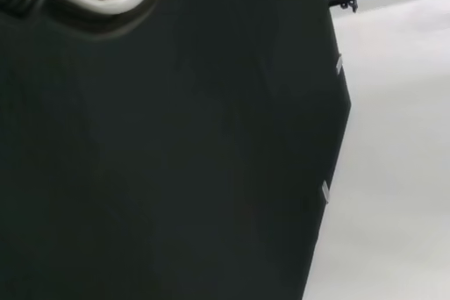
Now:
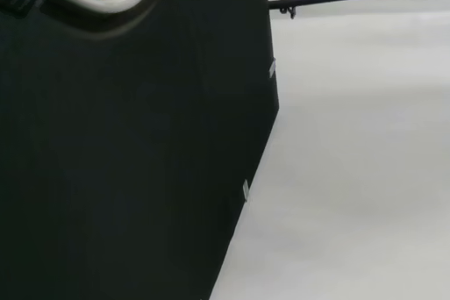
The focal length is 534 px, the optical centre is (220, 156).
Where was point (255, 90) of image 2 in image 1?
[323, 89]
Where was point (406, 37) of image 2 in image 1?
out of view
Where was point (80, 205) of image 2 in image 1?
[158, 216]
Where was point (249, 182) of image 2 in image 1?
[328, 182]
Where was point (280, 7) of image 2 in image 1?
[340, 2]
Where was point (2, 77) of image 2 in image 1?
[70, 96]
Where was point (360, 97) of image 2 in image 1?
[436, 83]
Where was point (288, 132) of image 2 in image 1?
[363, 127]
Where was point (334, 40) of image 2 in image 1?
[401, 28]
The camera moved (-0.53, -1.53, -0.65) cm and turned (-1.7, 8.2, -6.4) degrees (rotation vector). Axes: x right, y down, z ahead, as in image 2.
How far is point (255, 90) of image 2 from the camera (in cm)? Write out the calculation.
In image 1: (323, 89)
Lens distortion: small
Corrected for the turn = (323, 89) rotated by (1.7, -8.2, 6.4) degrees = (253, 82)
Shift in y = 82 - 90 = -8 px, too small to triangulate
Depth ≈ 99.2 cm
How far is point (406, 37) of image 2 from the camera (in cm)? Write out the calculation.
In image 1: out of view, so can't triangulate
Depth ≈ 126.1 cm
